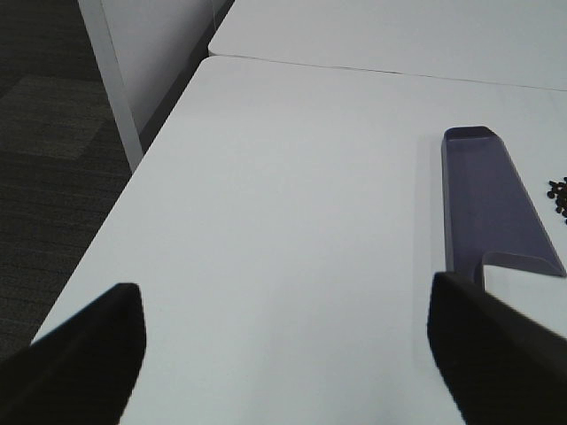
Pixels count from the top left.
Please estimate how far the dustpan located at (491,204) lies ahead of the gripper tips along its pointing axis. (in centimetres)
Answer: 33.8 centimetres.
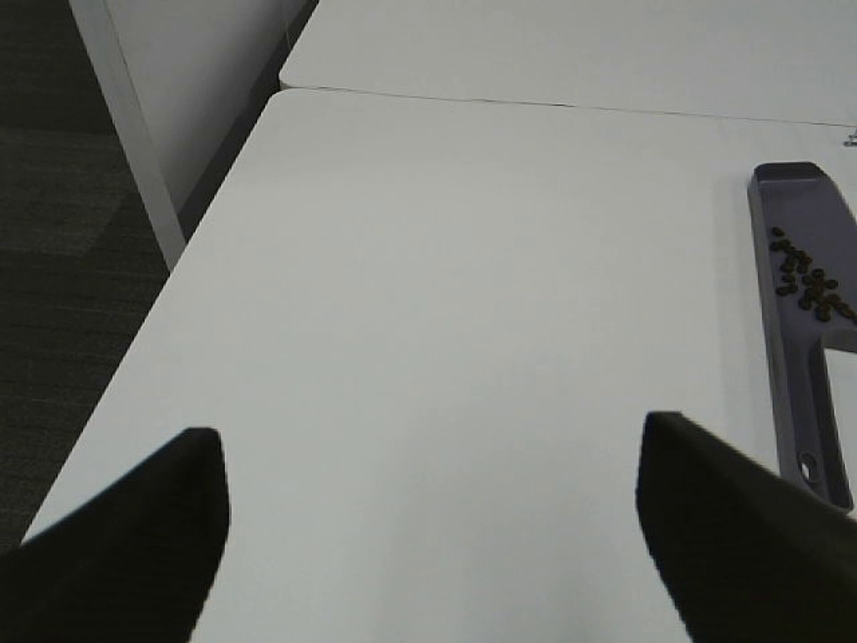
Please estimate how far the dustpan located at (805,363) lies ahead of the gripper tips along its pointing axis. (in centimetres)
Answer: 29.1 centimetres.
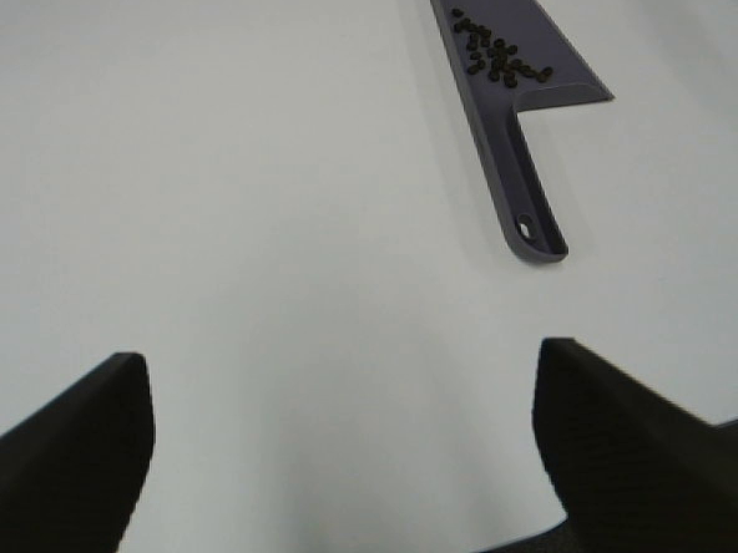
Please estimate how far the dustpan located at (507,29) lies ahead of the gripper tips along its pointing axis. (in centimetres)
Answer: 41.3 centimetres.
